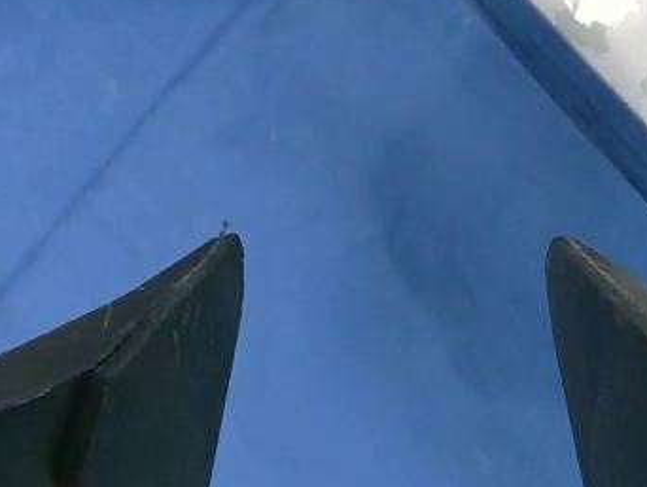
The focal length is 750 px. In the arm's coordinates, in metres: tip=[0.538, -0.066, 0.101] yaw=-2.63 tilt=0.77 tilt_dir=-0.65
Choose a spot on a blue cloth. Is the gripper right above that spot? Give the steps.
Blue cloth: at (256, 137)
Going straight down, the gripper lands at: (492, 181)
Error right in the image ~ -0.080 m
Error up in the image ~ 0.009 m
Image right, in the arm's axes = (cos(yaw), sin(yaw)) = (cos(-2.63), sin(-2.63)) = (-0.872, -0.490)
Image up, in the arm's axes = (-sin(yaw), cos(yaw)) = (0.490, -0.872)
Move = error right * image right + error up * image up = -0.080 * (-0.872, -0.490) + 0.009 * (0.490, -0.872) = (0.074, 0.031) m
Target = tip + move = (0.538, -0.066) + (0.074, 0.031) = (0.612, -0.035) m
Distance to move = sqrt(0.074**2 + 0.031**2) = 0.080 m
Lined up (within 0.02 m)? 0.080 >= 0.02, so no
